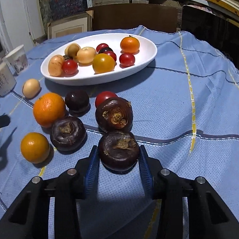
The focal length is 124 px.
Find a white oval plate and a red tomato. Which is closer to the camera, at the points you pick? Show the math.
White oval plate: pixel (150, 47), depth ≈ 23.5 cm
Red tomato: pixel (103, 97), depth ≈ 14.4 cm
Comparison: 14.4 < 23.5
Answer: red tomato
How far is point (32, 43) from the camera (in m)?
1.00
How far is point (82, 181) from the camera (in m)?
0.07
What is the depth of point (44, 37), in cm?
112.6
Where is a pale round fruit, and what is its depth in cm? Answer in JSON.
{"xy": [31, 87], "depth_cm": 18.3}
